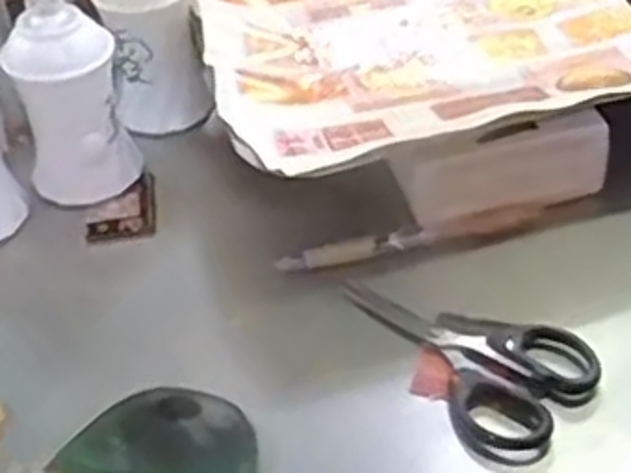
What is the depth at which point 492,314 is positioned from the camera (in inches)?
19.95

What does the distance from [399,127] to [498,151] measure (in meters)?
0.05

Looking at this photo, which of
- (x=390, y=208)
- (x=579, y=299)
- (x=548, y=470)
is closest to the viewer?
(x=548, y=470)

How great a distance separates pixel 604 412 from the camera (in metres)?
0.46

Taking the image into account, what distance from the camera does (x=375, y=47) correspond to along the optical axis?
60.9 cm

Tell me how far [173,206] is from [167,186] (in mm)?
19

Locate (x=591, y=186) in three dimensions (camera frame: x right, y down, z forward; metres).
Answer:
(0.148, -0.027, 0.558)

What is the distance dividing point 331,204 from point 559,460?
0.640 feet

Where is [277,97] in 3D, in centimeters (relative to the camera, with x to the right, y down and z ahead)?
(-2.0, -7.4, 56.2)

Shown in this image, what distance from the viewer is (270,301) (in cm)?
52.4

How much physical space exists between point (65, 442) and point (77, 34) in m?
0.21

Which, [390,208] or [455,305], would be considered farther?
[390,208]

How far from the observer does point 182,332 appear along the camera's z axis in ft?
1.70

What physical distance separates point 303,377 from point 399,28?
9.24 inches

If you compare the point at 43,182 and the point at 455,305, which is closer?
the point at 455,305

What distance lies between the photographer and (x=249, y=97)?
555 mm

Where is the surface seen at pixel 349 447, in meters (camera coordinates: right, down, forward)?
(0.015, 0.091, 0.460)

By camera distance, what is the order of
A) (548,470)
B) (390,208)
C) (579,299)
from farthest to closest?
(390,208)
(579,299)
(548,470)

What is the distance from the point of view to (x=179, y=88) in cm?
62.9

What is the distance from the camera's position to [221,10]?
604 mm

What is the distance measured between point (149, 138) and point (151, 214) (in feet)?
0.23

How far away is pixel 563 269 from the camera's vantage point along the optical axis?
1.719 feet

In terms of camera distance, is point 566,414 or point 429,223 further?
point 429,223
